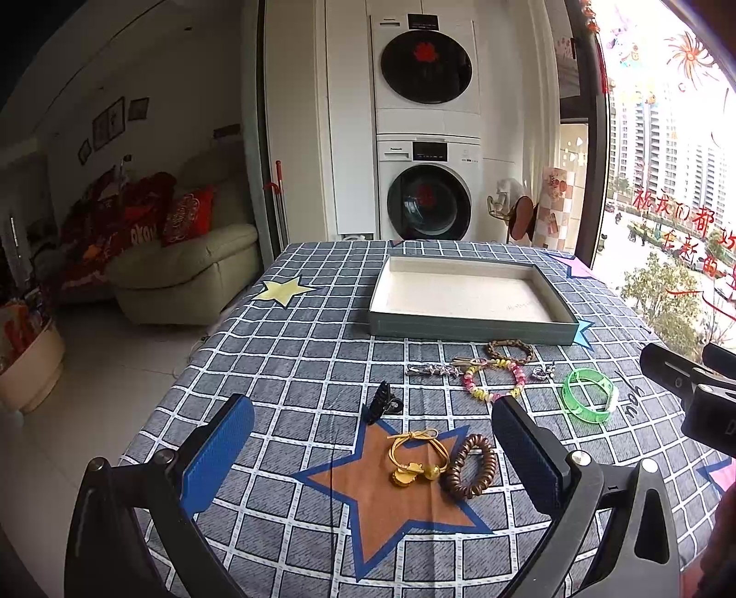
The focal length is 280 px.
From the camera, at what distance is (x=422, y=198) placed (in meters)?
1.451

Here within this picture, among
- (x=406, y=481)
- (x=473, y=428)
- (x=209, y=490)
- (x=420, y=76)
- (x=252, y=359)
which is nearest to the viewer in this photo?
(x=209, y=490)

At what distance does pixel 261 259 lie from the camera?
1.509 m

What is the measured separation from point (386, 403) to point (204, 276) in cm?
113.4

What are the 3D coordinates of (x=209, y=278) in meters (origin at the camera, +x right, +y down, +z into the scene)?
(-0.701, -0.159, 1.089)

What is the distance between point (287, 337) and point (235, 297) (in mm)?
1104

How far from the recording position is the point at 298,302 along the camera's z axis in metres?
0.455

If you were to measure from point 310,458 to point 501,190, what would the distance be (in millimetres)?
1582

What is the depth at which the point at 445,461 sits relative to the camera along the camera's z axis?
21.3cm

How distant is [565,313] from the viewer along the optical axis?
1.152 ft

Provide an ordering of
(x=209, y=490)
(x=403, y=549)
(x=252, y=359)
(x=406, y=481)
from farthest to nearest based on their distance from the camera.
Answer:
1. (x=252, y=359)
2. (x=406, y=481)
3. (x=403, y=549)
4. (x=209, y=490)

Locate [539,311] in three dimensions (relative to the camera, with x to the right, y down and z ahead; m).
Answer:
(0.268, -0.006, 0.395)

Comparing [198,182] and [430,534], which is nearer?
[430,534]

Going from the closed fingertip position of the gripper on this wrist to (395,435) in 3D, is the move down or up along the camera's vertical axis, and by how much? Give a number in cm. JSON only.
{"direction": "down", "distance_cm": 6.9}

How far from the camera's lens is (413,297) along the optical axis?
448 millimetres

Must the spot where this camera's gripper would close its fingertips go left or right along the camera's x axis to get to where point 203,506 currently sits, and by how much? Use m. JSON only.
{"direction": "left", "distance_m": 0.050}

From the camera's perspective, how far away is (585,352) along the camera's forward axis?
309mm

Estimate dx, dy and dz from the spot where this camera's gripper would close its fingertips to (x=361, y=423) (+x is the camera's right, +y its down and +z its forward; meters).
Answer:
(-0.009, 0.068, 0.124)

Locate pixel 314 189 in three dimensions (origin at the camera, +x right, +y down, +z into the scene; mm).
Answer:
(-271, -598, 1249)

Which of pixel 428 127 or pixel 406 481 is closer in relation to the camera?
pixel 406 481

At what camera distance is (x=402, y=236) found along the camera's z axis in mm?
1614

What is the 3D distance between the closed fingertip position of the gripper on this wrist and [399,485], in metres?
0.122

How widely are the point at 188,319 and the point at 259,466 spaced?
1279 mm

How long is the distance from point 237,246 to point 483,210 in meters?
1.368

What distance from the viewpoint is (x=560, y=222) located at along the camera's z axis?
1.043m

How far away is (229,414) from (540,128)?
5.670 ft

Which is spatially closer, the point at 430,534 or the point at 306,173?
the point at 430,534
